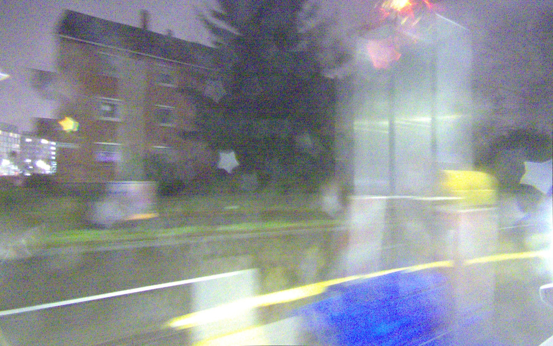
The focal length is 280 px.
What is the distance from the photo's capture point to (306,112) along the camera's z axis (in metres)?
15.5

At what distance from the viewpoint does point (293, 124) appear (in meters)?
15.1

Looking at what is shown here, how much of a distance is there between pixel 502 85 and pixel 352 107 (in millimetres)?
1648

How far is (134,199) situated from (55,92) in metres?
15.2

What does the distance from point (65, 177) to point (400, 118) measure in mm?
19978

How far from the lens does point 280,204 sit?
469 inches

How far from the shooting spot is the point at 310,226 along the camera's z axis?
8167 millimetres

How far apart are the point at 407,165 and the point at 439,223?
73 centimetres

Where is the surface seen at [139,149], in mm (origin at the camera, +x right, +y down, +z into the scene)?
(-9402, -1678, 19190)

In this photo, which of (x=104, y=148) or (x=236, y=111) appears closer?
(x=236, y=111)

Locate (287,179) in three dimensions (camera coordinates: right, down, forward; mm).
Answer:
(418, 190, 13426)

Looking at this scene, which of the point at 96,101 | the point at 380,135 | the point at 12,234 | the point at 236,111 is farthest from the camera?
the point at 96,101

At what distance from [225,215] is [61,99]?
46.8ft

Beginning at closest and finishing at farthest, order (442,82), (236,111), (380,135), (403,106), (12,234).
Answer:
(442,82) < (403,106) < (380,135) < (12,234) < (236,111)

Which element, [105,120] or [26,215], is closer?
[26,215]

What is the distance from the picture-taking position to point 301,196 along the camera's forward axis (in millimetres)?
12468

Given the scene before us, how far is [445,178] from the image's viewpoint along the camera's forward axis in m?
2.42

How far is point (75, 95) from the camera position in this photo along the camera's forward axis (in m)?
17.4

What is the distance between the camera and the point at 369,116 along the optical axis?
329 centimetres

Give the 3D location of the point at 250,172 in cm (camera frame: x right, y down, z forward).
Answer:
(-155, -13, 1578)

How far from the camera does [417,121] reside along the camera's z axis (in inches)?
111

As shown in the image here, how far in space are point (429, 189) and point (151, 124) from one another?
20.0 metres

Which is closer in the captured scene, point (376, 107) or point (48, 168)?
point (376, 107)
